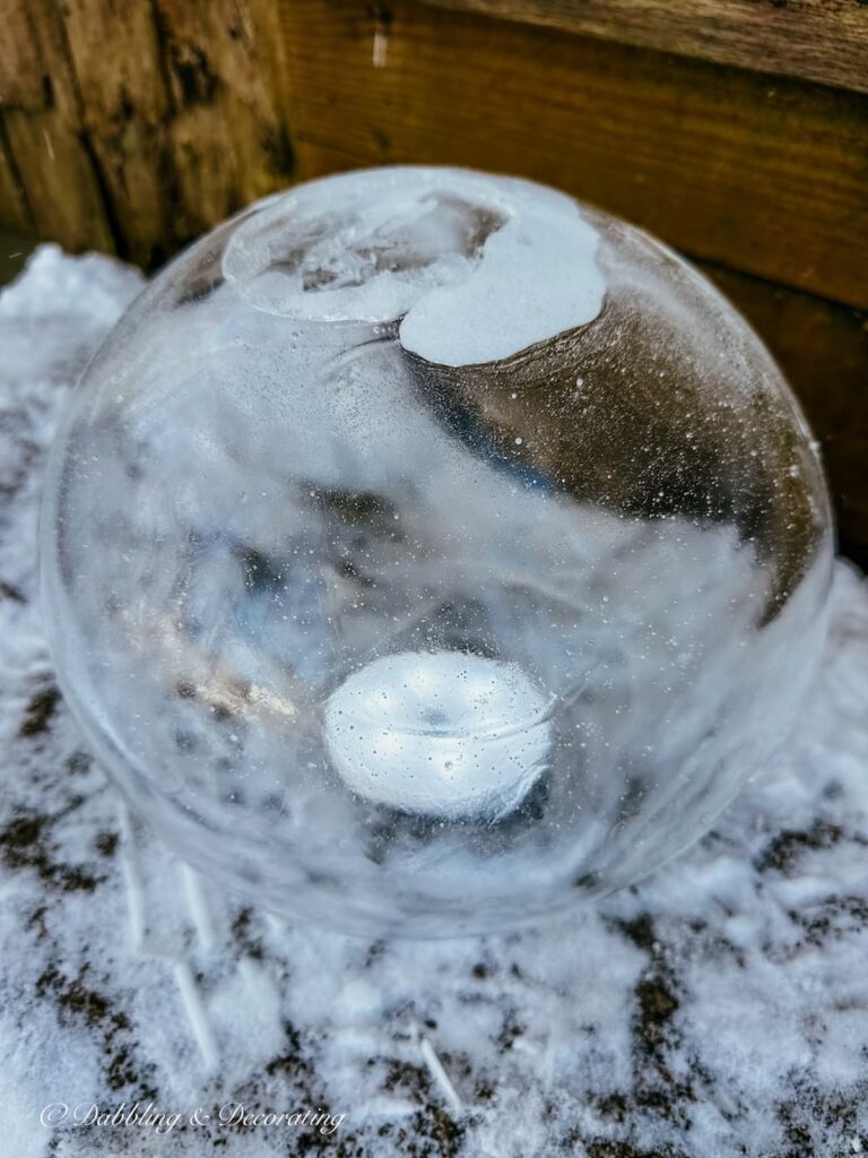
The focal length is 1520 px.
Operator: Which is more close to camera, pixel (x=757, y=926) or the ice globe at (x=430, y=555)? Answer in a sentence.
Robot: Between pixel (x=757, y=926) and the ice globe at (x=430, y=555), the one that comes first in depth is the ice globe at (x=430, y=555).
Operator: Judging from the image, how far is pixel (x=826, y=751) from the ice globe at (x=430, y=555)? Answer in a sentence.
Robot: Measured point to point, pixel (x=826, y=751) and the ice globe at (x=430, y=555) are 19.4 cm apart.
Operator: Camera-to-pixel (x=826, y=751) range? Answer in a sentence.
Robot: Pixel (x=826, y=751) appears at a camera distance of 49.9 cm.
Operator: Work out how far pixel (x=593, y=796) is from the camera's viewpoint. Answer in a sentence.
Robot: From where the picture was taken, pixel (x=593, y=796) is about 39.0 cm away.
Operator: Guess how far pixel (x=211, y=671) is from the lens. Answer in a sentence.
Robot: Measured from the camera, pixel (x=211, y=671) is 38.2 cm away.
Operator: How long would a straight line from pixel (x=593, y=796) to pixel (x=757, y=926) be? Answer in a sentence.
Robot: The direct distance between pixel (x=593, y=796) and pixel (x=757, y=926) works out to 9.6 cm.
